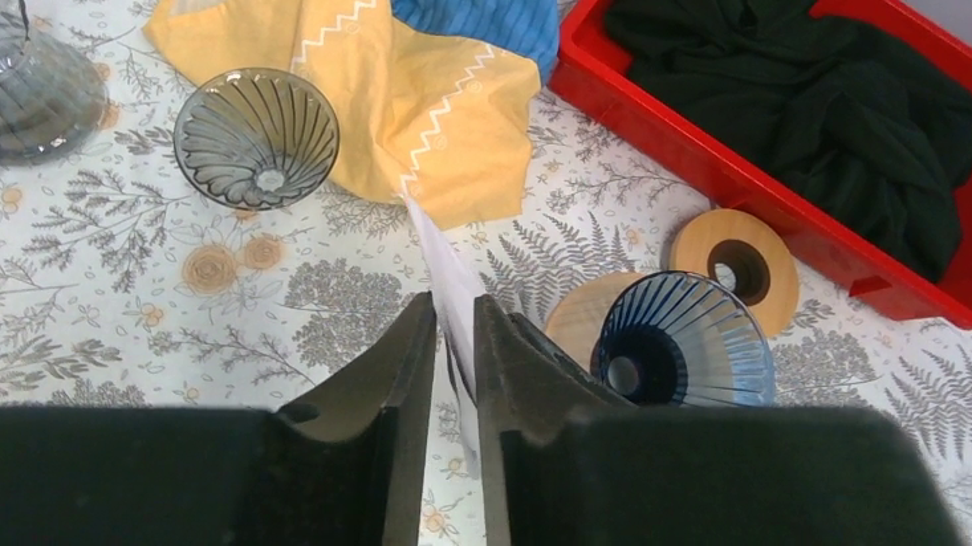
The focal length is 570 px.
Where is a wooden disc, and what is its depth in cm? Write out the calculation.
Location: (724, 237)
Endpoints: (688, 224), (796, 302)
Span in pixels = √((796 − 688)² + (302 − 224)²) = 133 px
Physical span ≈ 11.8 cm
Distance = focal length × physical span ÷ span in pixels = 570 × 11.8 ÷ 133 = 50.6 cm
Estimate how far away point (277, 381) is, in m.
0.42
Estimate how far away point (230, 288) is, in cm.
43.7
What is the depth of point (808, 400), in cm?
50.1
